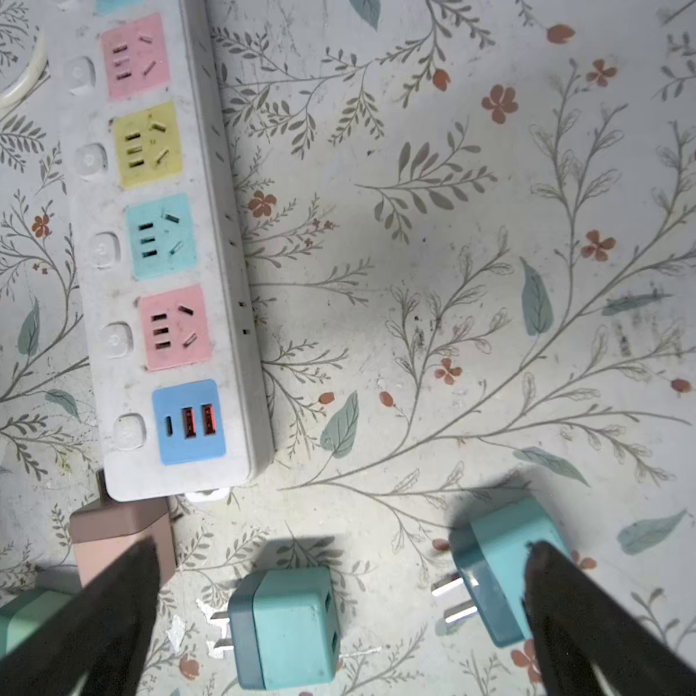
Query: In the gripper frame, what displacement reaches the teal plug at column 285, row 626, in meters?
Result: 0.024 to the left / 0.101 down / 0.042 forward
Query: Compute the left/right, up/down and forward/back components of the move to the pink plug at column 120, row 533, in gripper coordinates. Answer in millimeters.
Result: 107 to the left / 78 down / 70 forward
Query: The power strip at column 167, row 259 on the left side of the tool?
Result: yes
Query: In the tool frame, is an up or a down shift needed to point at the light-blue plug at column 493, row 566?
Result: down
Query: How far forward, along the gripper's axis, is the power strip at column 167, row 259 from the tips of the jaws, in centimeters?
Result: 12.1
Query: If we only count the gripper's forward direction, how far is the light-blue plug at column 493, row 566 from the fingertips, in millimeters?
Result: 42
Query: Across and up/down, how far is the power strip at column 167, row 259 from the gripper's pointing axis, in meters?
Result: 0.081 to the left / 0.036 up
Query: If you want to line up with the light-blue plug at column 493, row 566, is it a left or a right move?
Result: right
